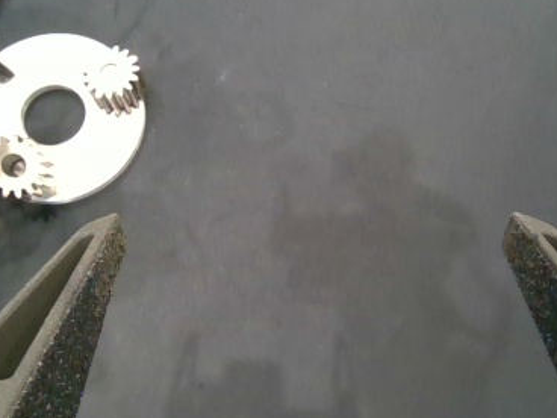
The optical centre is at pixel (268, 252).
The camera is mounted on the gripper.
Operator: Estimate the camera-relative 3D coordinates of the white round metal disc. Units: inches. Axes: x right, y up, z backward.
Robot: -6.8, 5.9, -15.0
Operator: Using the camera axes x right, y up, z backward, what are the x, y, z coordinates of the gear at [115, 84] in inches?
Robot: -4.5, 4.9, -14.3
